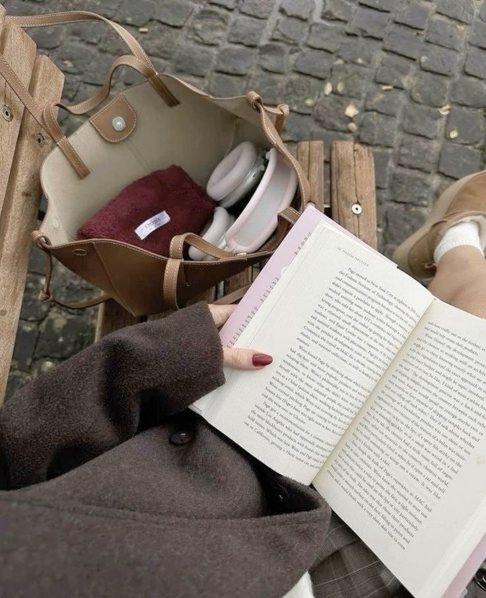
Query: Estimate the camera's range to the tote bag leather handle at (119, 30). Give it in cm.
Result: It's 76.1 centimeters away.
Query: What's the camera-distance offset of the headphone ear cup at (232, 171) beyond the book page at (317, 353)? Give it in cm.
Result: That's about 17.6 centimeters.
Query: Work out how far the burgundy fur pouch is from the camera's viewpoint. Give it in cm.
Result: Looks like 87.6 centimeters.
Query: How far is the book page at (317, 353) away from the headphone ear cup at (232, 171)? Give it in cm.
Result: roughly 30.5 centimeters
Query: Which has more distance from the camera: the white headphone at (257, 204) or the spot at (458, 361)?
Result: The white headphone at (257, 204).
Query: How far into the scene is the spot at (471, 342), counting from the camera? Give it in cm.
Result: It's about 66.1 centimeters away.
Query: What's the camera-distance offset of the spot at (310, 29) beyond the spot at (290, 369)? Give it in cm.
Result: Depth difference is 54.9 centimeters.
